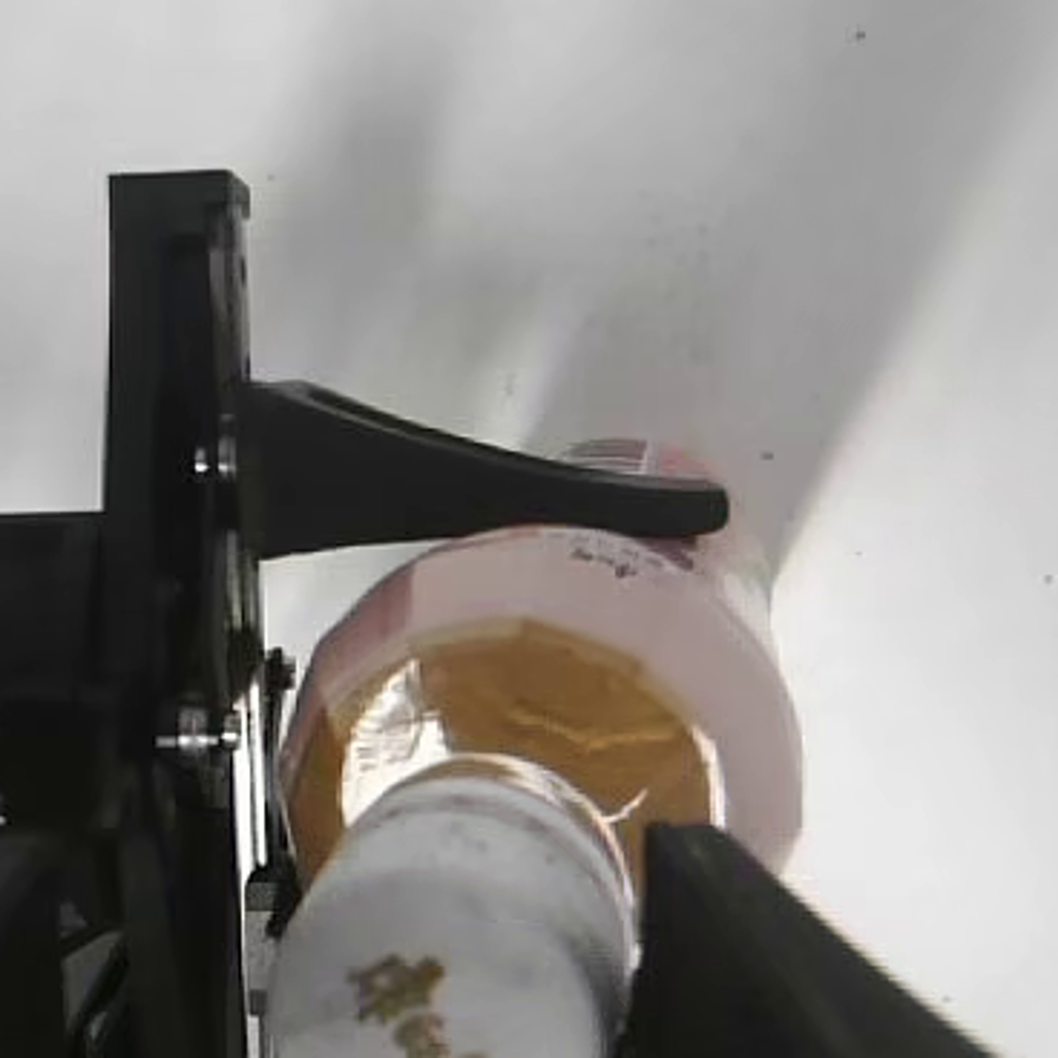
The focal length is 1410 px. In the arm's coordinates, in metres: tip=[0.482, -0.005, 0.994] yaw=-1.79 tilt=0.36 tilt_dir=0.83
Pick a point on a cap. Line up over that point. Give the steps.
Cap: pixel (452, 1019)
Going straight down, the gripper lands at: (352, 933)
Offset right in the image ≈ 0.010 m
Offset up in the image ≈ -0.004 m
Image right, in the arm's axes = (cos(yaw), sin(yaw)) = (cos(-1.79), sin(-1.79)) = (-0.217, -0.976)
Image up, in the arm's axes = (-sin(yaw), cos(yaw)) = (0.976, -0.217)
Move = offset right × image right + offset up × image up = 0.010 × (-0.217, -0.976) + (-0.004) × (0.976, -0.217) = (-0.006, -0.009) m
New position = tip + move = (0.482, -0.005) + (-0.006, -0.009) = (0.476, -0.014) m
Distance to move = √((-0.006)² + (-0.009)²) = 0.011 m
Lined up to begin with (within 0.02 m)? 0.011 < 0.02, so yes
